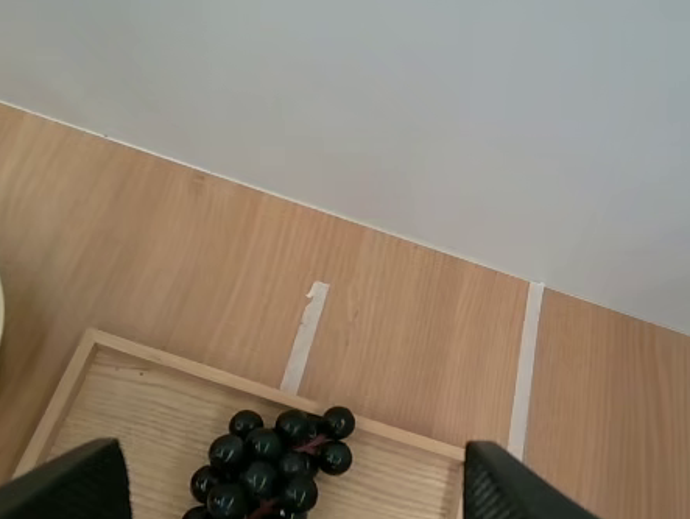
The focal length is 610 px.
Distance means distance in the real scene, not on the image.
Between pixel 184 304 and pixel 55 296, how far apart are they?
0.083 meters

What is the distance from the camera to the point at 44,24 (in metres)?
0.380

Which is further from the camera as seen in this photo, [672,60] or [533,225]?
[533,225]

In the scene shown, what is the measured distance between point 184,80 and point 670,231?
32.6cm

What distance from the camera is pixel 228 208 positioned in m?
0.460

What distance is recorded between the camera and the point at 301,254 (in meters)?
0.453

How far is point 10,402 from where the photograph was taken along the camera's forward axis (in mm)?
369

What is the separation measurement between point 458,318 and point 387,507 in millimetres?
151

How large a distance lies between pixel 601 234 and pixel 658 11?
0.174 metres

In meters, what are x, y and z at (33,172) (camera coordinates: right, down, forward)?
(-0.223, -0.062, 0.443)

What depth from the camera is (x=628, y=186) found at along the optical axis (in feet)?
1.192

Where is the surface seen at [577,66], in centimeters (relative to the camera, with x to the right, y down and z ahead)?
(11.5, -9.5, 30.2)

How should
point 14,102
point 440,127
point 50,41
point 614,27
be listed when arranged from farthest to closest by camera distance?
point 14,102
point 50,41
point 440,127
point 614,27

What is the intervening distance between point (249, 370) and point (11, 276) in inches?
6.67

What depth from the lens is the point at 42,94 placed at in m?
0.441

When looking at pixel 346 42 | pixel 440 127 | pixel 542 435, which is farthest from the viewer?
pixel 542 435

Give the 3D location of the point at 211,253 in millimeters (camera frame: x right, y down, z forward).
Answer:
(-96, -4, 440)

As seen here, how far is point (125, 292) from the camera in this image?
0.415 m

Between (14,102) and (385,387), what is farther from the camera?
(14,102)

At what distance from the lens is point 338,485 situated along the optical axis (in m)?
0.373

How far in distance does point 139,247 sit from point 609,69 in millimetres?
317

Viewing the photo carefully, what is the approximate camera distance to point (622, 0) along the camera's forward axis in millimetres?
267

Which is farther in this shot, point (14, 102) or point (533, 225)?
point (14, 102)
